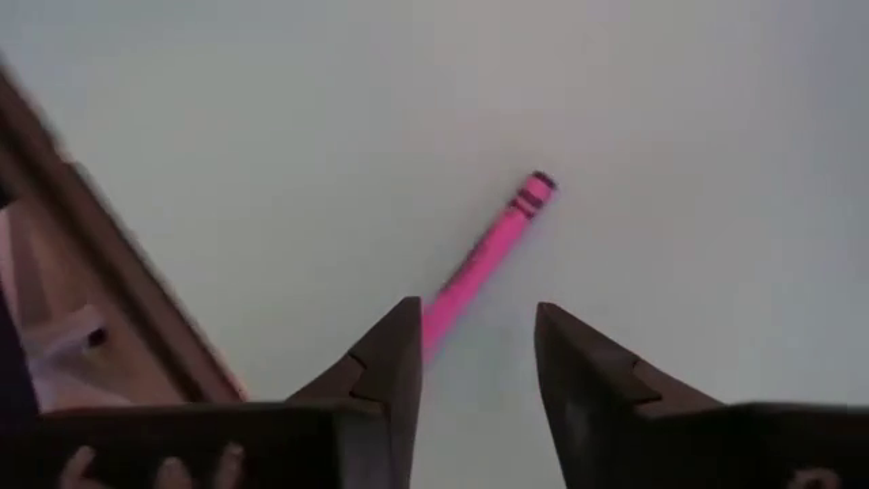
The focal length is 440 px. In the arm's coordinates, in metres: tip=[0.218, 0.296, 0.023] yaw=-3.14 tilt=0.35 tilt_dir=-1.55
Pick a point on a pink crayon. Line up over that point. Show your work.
Pink crayon: at (484, 251)
Where the gripper would land: (477, 306)
Gap right in the image ~ 0.001 m
Gap up in the image ~ 0.017 m
Image right, in the arm's axes = (cos(yaw), sin(yaw)) = (cos(-3.14), sin(-3.14)) = (-1.000, -0.002)
Image up, in the arm's axes = (-sin(yaw), cos(yaw)) = (0.002, -1.000)
Move = gap right * image right + gap up * image up = 0.001 * (-1.000, -0.002) + 0.017 * (0.002, -1.000) = (-0.001, -0.017) m
Target = tip + move = (0.218, 0.296) + (-0.001, -0.017) = (0.217, 0.279) m
Length of the move = sqrt((-0.001)**2 + (-0.017)**2) = 0.017 m
Lined up before moving (within 0.02 m)? 0.017 < 0.02, so yes
